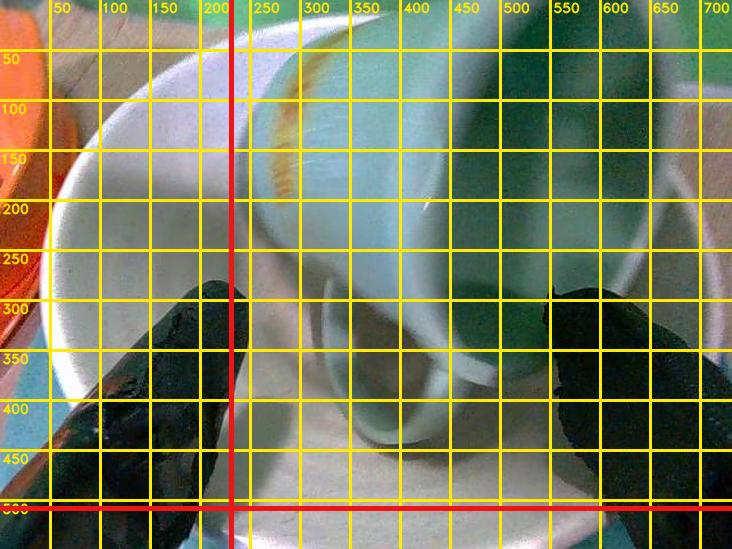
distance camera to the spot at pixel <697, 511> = 0.061 m.
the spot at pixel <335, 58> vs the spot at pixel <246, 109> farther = The spot at pixel <246, 109>.
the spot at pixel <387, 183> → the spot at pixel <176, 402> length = 0.046 m.
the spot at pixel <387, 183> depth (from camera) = 0.076 m.
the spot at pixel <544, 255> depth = 0.115 m.
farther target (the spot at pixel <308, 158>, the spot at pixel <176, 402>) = The spot at pixel <308, 158>.
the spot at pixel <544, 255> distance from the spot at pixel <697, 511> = 0.065 m.
